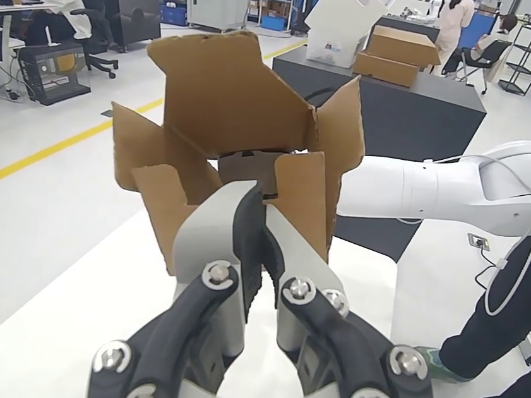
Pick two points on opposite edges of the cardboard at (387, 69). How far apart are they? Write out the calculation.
Physical size ≈ 21.2 cm
Edge pixels: (355, 61), (415, 77)
Size in the image = √((415 − 355)² + (77 − 61)²) = 62 px
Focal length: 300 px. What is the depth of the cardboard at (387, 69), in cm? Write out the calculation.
Depth = focal length × physical size ÷ size in the image = 300 × 21.2 ÷ 62 = 102.6 cm
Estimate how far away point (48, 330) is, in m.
0.474
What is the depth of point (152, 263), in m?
0.604
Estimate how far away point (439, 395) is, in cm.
112.6
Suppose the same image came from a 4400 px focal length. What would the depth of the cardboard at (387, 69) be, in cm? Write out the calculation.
Depth = focal length × physical size ÷ size in the image = 4400 × 21.2 ÷ 62 = 1504.5 cm
